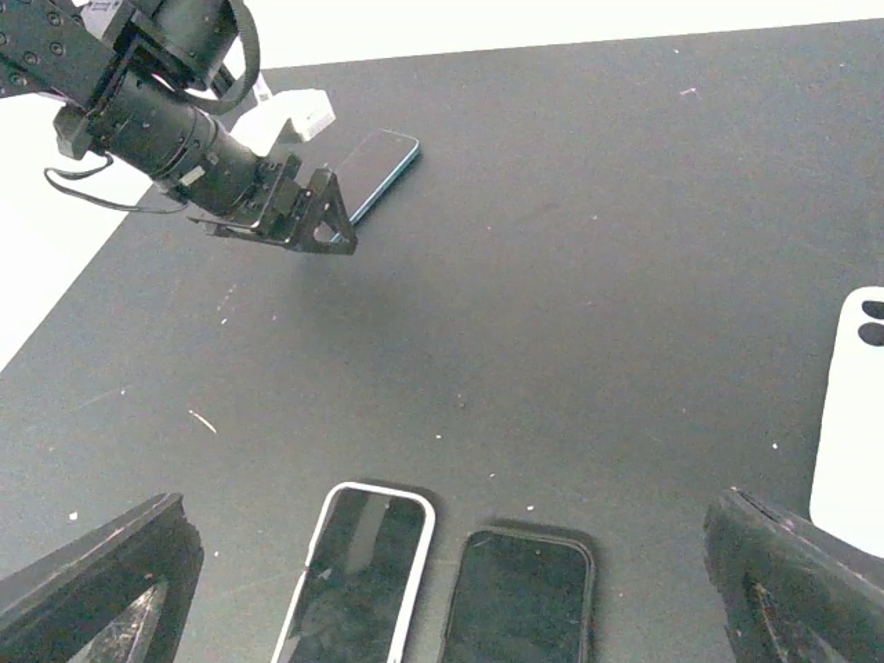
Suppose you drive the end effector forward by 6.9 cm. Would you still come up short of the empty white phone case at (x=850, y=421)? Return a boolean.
true
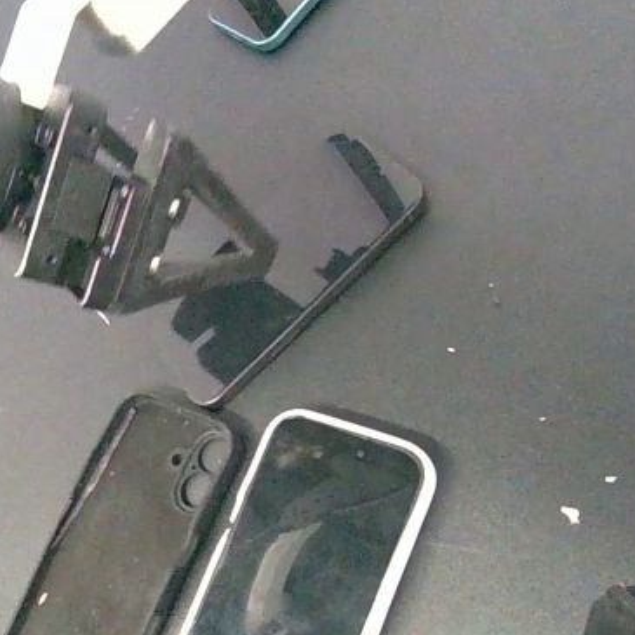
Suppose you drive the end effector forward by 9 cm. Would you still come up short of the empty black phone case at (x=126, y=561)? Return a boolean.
true
